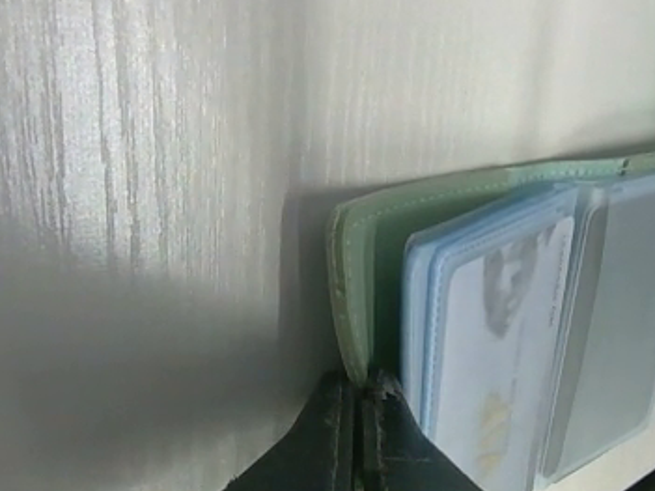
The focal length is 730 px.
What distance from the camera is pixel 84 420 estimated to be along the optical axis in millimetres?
114

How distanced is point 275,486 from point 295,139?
0.063 m

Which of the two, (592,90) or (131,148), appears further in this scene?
(592,90)

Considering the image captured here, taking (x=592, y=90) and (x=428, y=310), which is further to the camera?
(x=592, y=90)

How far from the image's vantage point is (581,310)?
18.3 centimetres

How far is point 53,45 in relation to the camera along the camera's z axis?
97 millimetres

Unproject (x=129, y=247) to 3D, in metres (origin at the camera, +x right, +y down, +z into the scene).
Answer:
(-0.030, 0.000, 0.112)

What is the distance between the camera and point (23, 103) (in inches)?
3.80

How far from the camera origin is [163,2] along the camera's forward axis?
0.346 feet

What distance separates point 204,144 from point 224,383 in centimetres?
4.3

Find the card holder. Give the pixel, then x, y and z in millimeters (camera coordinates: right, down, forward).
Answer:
(374, 249), at (9, 1, 136)

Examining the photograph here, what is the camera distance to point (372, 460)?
9.4 cm

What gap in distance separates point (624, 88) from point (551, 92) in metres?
0.034

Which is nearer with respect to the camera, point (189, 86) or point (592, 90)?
point (189, 86)

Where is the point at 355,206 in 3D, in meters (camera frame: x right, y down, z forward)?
(0.005, -0.007, 0.134)

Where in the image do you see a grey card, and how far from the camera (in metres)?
(618, 295), 0.195 metres

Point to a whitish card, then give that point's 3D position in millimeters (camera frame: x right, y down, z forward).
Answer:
[497,314], at (36, 15, 153)

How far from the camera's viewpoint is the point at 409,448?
0.098 m

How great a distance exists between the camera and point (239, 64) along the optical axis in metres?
0.116

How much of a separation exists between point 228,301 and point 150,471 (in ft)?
0.106
